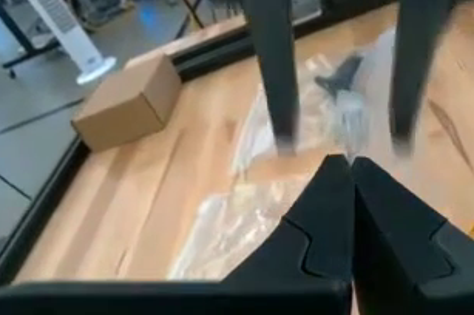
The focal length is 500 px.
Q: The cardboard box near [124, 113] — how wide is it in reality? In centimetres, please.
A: 14.2
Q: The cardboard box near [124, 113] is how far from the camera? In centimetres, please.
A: 59.2
